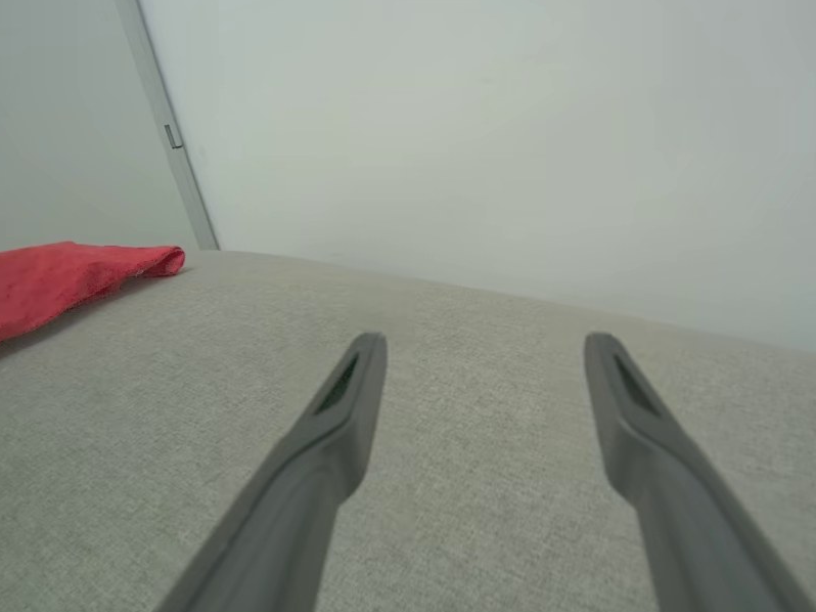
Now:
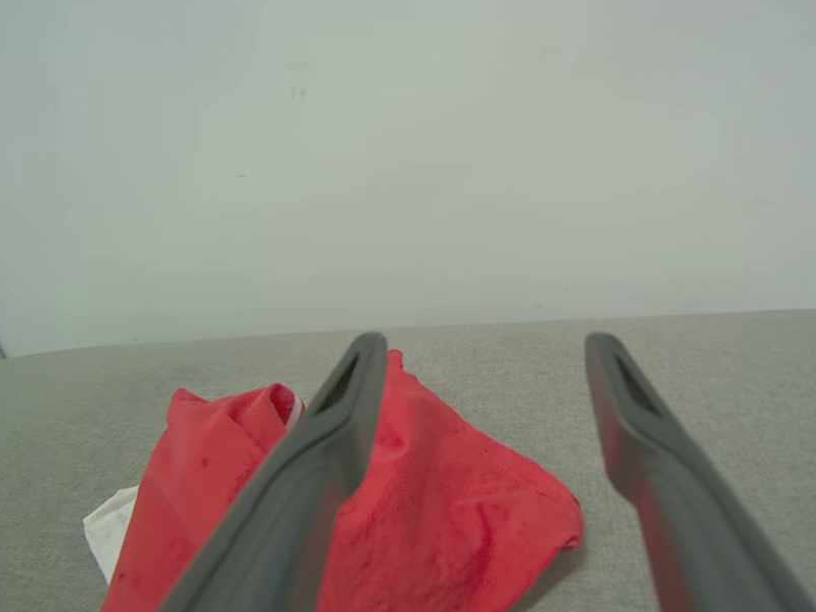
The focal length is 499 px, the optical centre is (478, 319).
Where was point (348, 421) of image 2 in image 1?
on the gripper
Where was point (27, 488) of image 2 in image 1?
[159, 454]
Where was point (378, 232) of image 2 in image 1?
[645, 179]
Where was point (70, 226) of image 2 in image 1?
[290, 119]
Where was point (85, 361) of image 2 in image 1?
[276, 276]
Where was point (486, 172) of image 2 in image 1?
out of view
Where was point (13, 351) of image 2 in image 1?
[225, 243]
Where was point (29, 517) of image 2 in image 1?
[146, 509]
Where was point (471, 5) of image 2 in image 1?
out of view
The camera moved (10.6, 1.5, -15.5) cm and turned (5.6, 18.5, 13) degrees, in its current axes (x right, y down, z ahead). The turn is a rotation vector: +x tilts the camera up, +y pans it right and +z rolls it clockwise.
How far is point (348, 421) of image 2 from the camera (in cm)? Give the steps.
Match in image 1: it moves with the camera, so can't triangulate
Depth by eye ≈ 8.5 cm
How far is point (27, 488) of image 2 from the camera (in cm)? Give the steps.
Match in image 1: (159, 454)
Lens distortion: too large to triangulate
Depth by eye ≈ 33.6 cm
